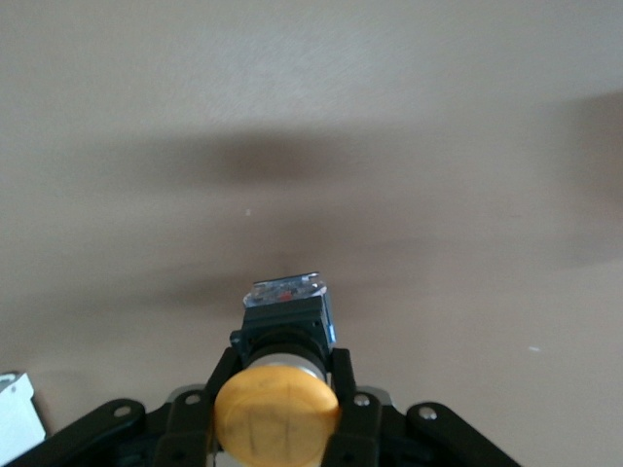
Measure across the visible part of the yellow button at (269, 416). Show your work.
True size: about 3.6 cm
Edges: (214, 416), (337, 416)
Apparent size = 337 - 214 = 123 px
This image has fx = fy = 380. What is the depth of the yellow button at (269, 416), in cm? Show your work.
Distance from the camera = focal length * true size / apparent size = 380 * 3.6 / 123 = 11.1 cm
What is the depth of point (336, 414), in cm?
11.0
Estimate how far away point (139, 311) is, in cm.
23.8
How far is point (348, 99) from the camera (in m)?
0.213
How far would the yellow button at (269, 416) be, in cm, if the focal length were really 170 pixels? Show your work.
Distance from the camera = focal length * true size / apparent size = 170 * 3.6 / 123 = 5.0 cm
